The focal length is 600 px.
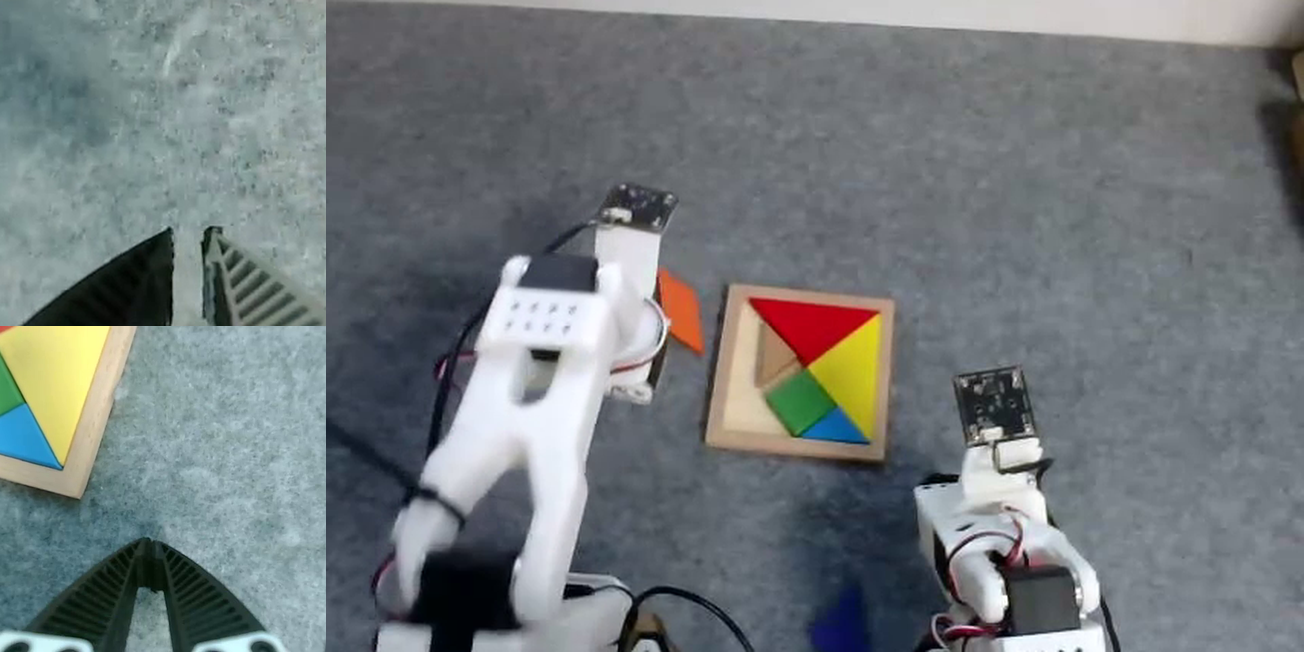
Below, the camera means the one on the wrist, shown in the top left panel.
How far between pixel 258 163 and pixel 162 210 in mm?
29

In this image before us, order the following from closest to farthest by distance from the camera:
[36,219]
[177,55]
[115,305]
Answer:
[115,305], [177,55], [36,219]

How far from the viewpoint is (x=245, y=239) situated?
16.5cm

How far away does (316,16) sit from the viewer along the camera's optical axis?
0.140m

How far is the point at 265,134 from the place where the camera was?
0.501ft

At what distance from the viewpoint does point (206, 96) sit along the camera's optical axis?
0.150m

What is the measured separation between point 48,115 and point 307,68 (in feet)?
0.216

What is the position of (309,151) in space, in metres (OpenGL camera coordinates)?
(0.038, 0.003, -0.153)

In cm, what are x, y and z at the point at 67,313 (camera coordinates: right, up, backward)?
(-1.6, -2.5, -10.2)

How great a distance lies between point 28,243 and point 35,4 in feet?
0.218

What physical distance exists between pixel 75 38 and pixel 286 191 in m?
0.067

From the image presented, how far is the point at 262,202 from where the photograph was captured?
0.160 m

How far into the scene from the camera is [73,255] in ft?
0.564

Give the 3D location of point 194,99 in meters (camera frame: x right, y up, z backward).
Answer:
(0.008, 0.016, -0.150)

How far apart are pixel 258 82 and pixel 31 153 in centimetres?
6.2

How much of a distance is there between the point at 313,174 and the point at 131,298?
0.224ft

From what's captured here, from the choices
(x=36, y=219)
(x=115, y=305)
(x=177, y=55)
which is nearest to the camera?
(x=115, y=305)

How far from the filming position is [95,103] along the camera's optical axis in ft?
0.502

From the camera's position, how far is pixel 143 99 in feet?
0.497

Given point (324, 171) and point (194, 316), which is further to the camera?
point (194, 316)

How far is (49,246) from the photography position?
0.171m

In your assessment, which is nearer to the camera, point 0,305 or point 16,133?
point 16,133

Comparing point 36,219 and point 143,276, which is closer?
point 143,276
